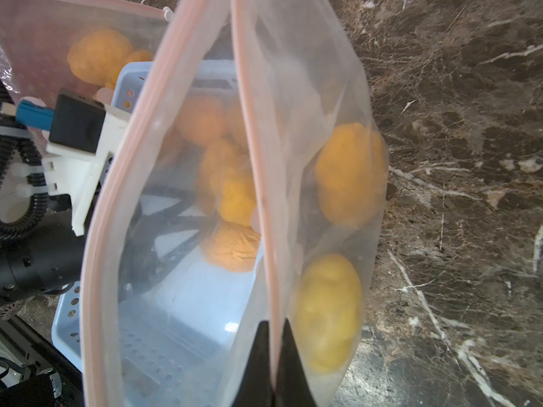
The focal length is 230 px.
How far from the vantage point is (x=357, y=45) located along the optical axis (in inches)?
10.29

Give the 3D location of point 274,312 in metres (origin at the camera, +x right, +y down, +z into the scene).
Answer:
(0.001, 0.035, 0.078)

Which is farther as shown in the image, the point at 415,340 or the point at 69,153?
the point at 415,340

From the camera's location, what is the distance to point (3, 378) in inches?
16.45

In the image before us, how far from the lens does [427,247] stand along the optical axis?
213 millimetres

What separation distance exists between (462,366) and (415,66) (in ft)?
0.88

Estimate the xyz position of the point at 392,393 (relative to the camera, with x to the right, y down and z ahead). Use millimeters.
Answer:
(112, 164, 211)

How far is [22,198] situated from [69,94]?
77 mm

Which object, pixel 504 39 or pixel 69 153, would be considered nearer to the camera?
pixel 69 153

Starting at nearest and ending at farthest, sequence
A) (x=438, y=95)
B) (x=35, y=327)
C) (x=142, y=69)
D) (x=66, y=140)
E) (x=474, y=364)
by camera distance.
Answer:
1. (x=66, y=140)
2. (x=474, y=364)
3. (x=438, y=95)
4. (x=142, y=69)
5. (x=35, y=327)

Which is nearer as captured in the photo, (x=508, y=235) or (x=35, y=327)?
(x=508, y=235)

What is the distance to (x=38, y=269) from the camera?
0.17 m

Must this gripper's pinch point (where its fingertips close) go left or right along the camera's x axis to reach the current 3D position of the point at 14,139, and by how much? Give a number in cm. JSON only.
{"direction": "left", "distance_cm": 16.4}

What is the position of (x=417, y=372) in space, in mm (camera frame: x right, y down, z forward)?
(132, 143, 206)

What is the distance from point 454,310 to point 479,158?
130 millimetres

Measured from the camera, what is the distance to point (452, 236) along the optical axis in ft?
0.68

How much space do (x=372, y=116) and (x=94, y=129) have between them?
0.25 metres

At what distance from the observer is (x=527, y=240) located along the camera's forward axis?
0.19 m

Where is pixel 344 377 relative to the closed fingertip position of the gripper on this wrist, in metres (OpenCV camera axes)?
(0.072, 0.112, 0.132)

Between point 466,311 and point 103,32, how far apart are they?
0.50 metres

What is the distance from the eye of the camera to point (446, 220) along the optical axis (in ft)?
0.69

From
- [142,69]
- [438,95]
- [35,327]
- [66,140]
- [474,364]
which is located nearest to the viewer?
[66,140]

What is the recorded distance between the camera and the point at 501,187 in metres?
0.20

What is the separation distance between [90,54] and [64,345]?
339mm

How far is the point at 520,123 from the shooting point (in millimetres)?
197

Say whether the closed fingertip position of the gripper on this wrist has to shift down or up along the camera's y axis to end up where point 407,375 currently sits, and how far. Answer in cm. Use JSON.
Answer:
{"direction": "down", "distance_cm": 9.7}

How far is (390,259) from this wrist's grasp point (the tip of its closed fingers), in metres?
0.17
